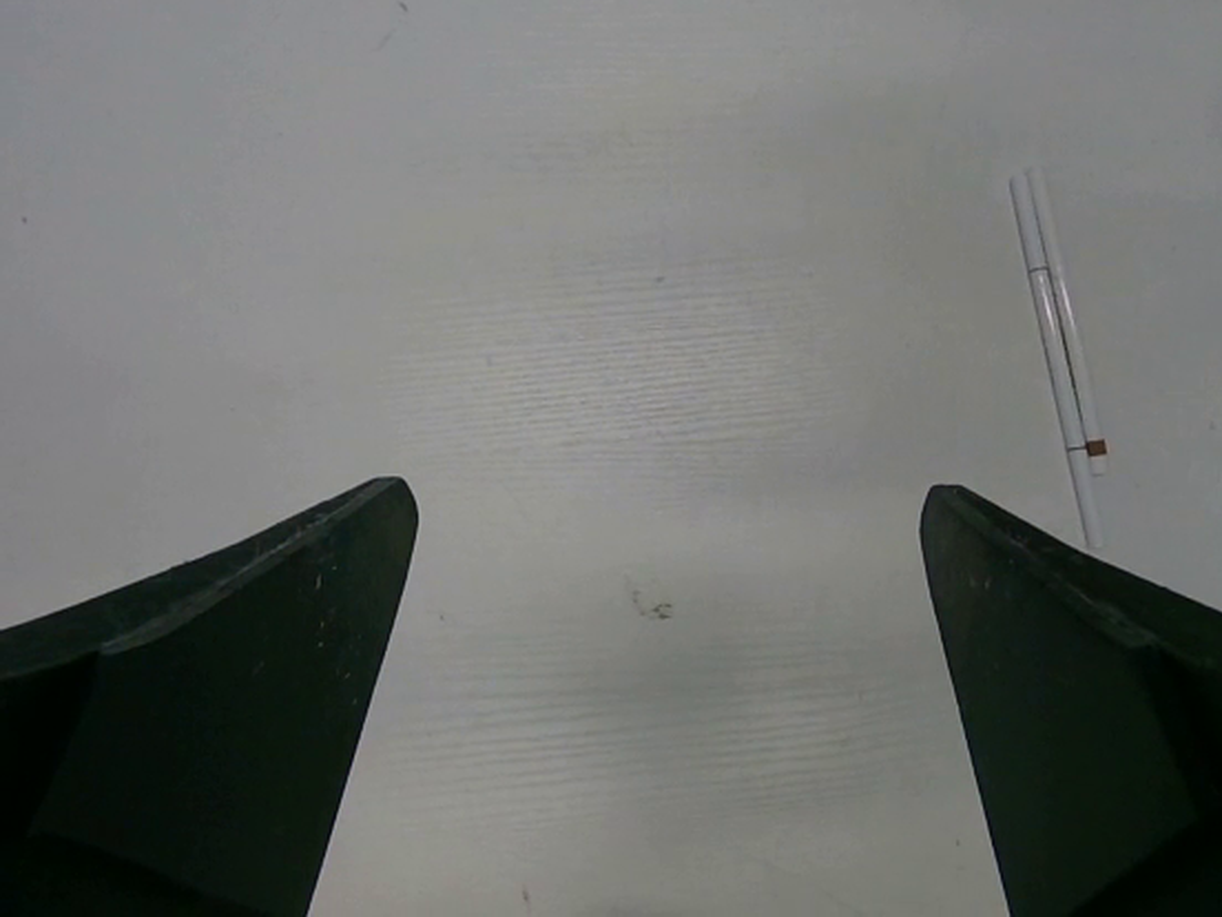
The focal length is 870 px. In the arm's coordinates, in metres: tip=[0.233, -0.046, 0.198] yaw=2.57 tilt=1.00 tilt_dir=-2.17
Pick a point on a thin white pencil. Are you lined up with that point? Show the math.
Thin white pencil: pixel (1057, 353)
Where the gripper would land, going straight down: (667, 503)
Gap right in the picture ≈ 0.156 m
Gap up in the picture ≈ 0.060 m
Picture right, in the arm's axes = (cos(yaw), sin(yaw)) = (cos(2.57), sin(2.57)) = (-0.841, 0.541)
Picture up, in the arm's axes = (-sin(yaw), cos(yaw)) = (-0.541, -0.841)
Move = gap right × picture right + gap up × picture up = 0.156 × (-0.841, 0.541) + 0.060 × (-0.541, -0.841) = (-0.164, 0.034) m
New position = tip + move = (0.233, -0.046) + (-0.164, 0.034) = (0.069, -0.012) m
Distance to move = √((-0.164)² + 0.034²) = 0.167 m
Lined up (within 0.02 m)? 0.167 ≥ 0.02, so no
